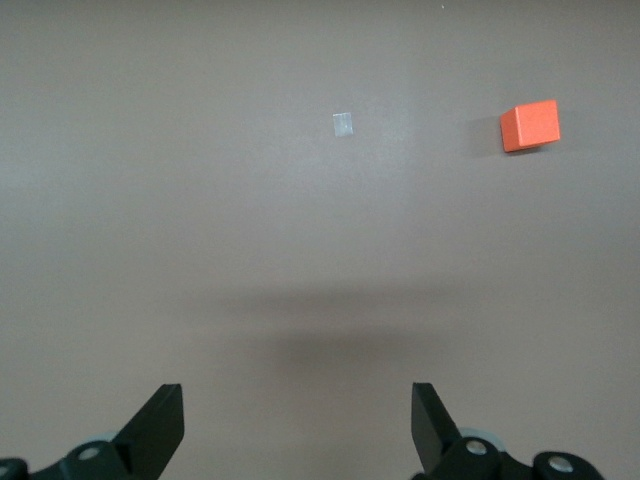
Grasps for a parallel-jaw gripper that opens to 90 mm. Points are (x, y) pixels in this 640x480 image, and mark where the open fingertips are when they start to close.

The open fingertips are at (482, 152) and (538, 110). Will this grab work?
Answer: No

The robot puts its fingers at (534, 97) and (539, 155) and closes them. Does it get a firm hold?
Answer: Yes

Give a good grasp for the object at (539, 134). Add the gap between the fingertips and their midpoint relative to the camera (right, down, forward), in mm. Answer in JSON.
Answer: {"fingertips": [[520, 97], [531, 159]], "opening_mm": 82, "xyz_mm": [266, -152, 505]}

